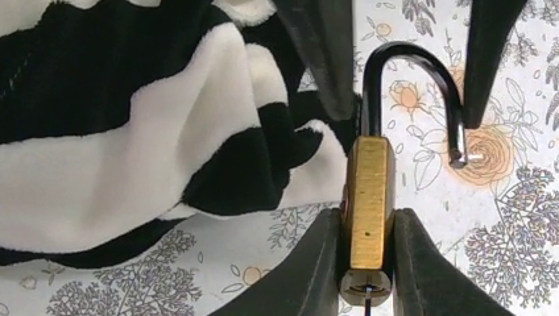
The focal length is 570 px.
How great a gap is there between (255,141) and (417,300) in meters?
0.180

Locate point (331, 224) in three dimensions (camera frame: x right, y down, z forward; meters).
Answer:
(0.012, 0.015, 0.128)

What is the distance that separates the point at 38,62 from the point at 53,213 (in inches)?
2.48

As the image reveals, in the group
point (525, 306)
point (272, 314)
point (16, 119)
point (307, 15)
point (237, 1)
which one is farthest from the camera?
point (237, 1)

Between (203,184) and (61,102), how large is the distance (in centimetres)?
6.9

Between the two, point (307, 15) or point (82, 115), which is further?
point (82, 115)

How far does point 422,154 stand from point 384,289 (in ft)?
0.699

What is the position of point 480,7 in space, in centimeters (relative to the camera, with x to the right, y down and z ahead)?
(4.3, -3.2, 11.5)

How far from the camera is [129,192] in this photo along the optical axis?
256 mm

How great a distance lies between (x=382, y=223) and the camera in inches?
4.73

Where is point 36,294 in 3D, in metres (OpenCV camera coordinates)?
(-0.118, 0.067, 0.305)

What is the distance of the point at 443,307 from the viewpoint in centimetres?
8.0

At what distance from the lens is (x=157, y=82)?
0.247 meters

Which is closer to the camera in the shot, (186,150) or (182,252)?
(186,150)

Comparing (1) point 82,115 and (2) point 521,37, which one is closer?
(1) point 82,115

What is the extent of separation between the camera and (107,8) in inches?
10.26

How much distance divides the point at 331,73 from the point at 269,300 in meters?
0.075

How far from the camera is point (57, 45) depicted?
24.8cm

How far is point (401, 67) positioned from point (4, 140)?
21.2cm

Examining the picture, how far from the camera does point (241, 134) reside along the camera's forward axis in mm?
256

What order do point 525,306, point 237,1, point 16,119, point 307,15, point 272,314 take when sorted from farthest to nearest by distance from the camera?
point 237,1 > point 525,306 > point 16,119 > point 307,15 > point 272,314

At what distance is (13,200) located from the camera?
0.252 meters

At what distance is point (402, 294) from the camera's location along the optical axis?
0.091m
